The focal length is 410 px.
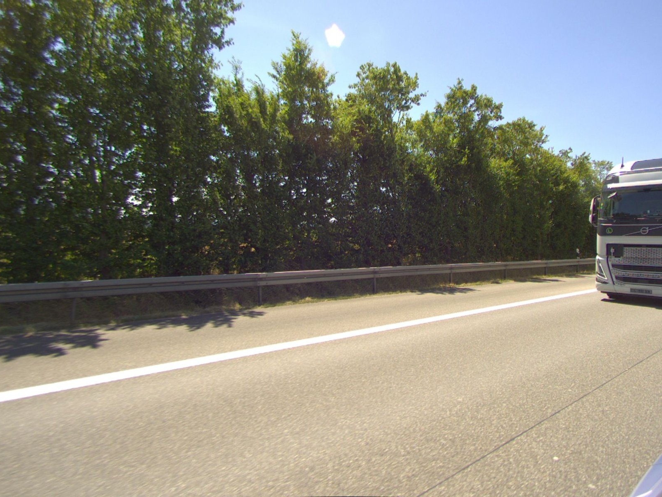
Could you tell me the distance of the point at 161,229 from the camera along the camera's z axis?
12214 millimetres

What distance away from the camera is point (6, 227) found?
956cm

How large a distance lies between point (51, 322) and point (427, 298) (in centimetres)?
826

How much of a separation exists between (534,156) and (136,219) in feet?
73.4

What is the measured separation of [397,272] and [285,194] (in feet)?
14.5

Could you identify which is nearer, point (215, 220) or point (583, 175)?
point (215, 220)

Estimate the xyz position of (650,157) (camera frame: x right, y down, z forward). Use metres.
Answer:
(8.69, -2.37, 10.73)

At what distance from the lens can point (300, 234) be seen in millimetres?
17189

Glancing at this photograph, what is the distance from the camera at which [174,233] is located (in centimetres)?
1203

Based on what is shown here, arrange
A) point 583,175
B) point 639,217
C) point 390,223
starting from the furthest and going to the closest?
point 583,175 → point 390,223 → point 639,217

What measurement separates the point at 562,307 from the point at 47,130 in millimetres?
12734

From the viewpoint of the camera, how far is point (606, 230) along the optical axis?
11.1m

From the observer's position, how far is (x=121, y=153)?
12.1 metres

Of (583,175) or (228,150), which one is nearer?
(228,150)

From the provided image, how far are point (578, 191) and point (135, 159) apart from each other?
26609 millimetres

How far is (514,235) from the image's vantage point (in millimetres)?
22662

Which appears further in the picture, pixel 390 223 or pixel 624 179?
pixel 390 223

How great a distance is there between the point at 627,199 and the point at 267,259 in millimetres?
11209

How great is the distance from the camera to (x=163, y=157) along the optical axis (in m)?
11.6

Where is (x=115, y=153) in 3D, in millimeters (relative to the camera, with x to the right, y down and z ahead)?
(-5626, -2406, 11012)

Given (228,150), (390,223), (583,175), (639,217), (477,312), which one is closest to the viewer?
(477,312)

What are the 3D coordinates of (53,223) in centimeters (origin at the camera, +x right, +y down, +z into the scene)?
(-791, -71, 1214)

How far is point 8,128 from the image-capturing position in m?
9.41
